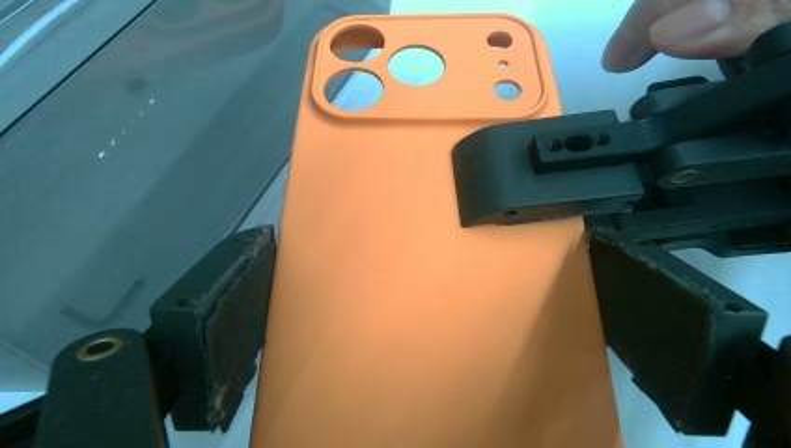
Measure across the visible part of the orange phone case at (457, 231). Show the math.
Real size ≈ 6.7 cm
Opposite edges: (282, 231), (582, 231)
Size in pixels = 582 - 282 = 300 px
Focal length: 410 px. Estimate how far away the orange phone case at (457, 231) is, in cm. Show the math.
Distance from the camera = focal length · real size / size in pixels = 410 · 6.7 / 300 = 9.2 cm
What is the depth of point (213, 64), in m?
0.20
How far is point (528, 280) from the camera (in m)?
0.09
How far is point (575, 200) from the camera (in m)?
0.08
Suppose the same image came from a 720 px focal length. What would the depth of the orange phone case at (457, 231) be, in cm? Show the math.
Distance from the camera = focal length · real size / size in pixels = 720 · 6.7 / 300 = 16.1 cm
